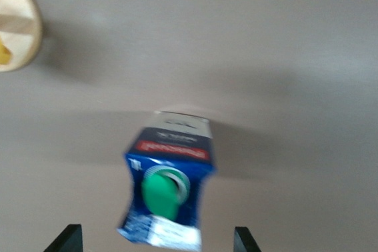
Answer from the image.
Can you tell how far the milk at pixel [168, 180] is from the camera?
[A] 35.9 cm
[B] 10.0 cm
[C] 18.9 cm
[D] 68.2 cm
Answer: C
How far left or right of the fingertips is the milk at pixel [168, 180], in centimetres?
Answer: right by 0.6 cm
